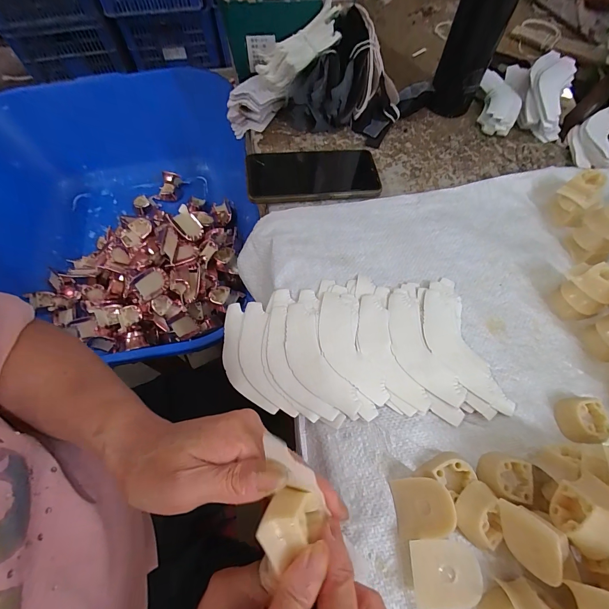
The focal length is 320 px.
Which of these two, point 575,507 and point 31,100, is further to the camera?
point 31,100

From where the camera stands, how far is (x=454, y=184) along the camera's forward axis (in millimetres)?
418

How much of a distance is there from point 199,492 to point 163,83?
2.563 ft

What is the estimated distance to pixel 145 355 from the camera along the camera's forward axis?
40.0cm

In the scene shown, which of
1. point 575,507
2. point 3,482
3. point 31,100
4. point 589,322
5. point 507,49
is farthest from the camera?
point 31,100

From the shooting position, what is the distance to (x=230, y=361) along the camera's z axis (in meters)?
0.307

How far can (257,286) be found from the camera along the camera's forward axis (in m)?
0.381

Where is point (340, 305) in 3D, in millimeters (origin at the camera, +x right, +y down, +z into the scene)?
(37, 2, 316)

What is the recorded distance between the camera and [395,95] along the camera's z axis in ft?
1.492

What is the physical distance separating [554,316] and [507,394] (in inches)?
4.33

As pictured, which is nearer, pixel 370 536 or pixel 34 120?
pixel 370 536

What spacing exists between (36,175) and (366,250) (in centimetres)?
72.5

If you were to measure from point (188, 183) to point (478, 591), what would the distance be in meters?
0.803

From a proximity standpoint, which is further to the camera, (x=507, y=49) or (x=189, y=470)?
(x=507, y=49)

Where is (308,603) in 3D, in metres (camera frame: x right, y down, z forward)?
(0.002, 0.128, 0.131)

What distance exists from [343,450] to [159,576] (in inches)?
8.08

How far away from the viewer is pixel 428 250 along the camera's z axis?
1.180 feet

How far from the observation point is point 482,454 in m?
0.262

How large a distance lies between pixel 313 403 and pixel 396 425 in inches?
2.95

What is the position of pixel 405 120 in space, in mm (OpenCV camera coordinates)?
(151, -272, 478)

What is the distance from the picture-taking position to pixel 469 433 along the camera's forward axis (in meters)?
0.269

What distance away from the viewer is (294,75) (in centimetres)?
43.1

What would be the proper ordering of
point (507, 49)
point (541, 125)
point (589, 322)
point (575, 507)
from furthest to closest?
1. point (507, 49)
2. point (541, 125)
3. point (589, 322)
4. point (575, 507)
